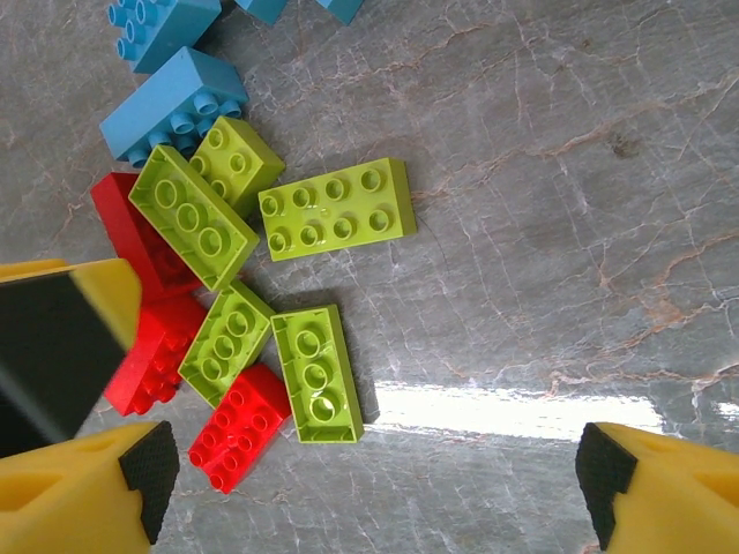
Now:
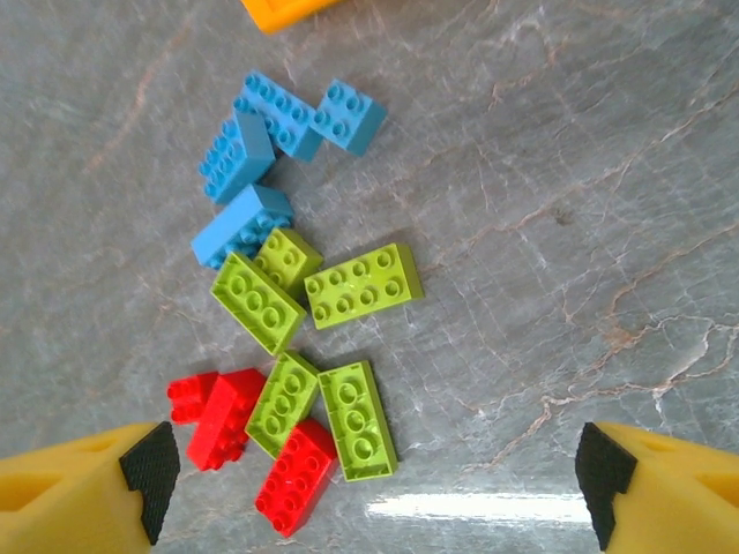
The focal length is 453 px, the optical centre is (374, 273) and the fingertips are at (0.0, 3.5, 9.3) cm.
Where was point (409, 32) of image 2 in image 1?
out of view
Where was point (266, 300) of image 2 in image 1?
[206, 218]
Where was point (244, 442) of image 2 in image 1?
[176, 382]
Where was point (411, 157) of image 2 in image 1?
[420, 33]
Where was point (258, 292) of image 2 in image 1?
[194, 205]
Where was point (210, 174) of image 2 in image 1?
[126, 25]
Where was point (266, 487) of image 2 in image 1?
[202, 440]
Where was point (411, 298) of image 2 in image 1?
[402, 235]
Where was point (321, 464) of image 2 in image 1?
[270, 423]
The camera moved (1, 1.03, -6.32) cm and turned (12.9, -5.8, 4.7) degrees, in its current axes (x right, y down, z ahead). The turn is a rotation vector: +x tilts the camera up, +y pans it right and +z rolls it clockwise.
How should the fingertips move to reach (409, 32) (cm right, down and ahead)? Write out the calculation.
Same point in image 1: out of view, so can't triangulate
Estimated depth ≈ 26.2 cm
Right of the camera = (x − centre x) × depth / focal length = (409 − 374) × 26.2 / 453 = 2.0 cm
Down from the camera = (y − centre y) × depth / focal length = (32 − 273) × 26.2 / 453 = -13.9 cm
Offset = (right, down, depth) − fingertips = (2.0, -13.9, 26.2) − (0.0, 3.5, 9.3) = (2.0, -17.4, 16.9) cm
Between the fingers? no
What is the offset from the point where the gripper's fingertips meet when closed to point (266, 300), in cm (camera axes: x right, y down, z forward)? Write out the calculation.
Same point in image 1: (206, 218)
Lens distortion: small
Corrected for the turn = (206, 218) rotated by (-12.9, 5.8, -4.7) degrees = (257, 332)
Shift in y = 332 − 300 = 32 px
Pixels from centre = 332 − 273 = 59 px
Depth = (focal length × move down − pixels from centre × move ahead) / shift = (453 × 1.03 − 59 × (-6.32)) / 32 = (466.59 − (-372.88)) / 32 = 839.47 / 32 = 26.2 cm
Right of the camera = (x − centre x) × depth / focal length = (266 − 374) × 26.2 / 453 = -6.2 cm
Down from the camera = (y − centre y) × depth / focal length = (300 − 273) × 26.2 / 453 = 1.6 cm
Offset = (right, down, depth) − fingertips = (-6.2, 1.6, 26.2) − (0.0, 3.5, 9.3) = (-6.2, -1.9, 16.9) cm
Between the fingers? no
